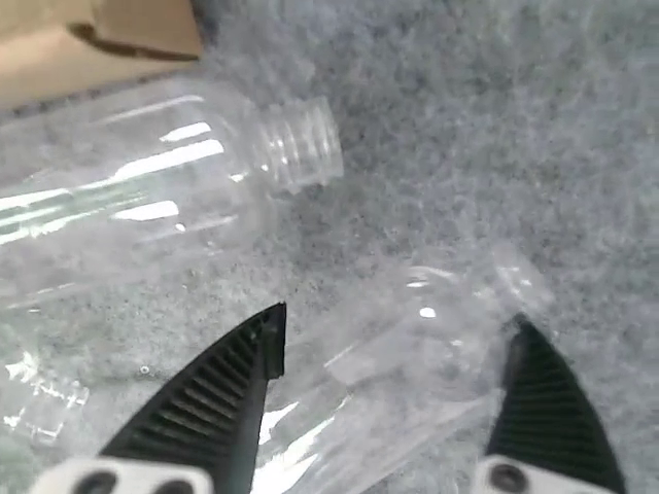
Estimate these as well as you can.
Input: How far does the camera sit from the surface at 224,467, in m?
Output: 0.079 meters
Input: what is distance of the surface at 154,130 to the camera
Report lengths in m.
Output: 0.125 meters
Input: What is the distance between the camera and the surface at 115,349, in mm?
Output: 150 millimeters
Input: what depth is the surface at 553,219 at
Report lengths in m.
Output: 0.127 meters
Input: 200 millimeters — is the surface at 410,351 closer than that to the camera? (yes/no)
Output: yes
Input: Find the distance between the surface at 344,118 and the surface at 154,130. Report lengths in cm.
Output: 5.1 centimeters
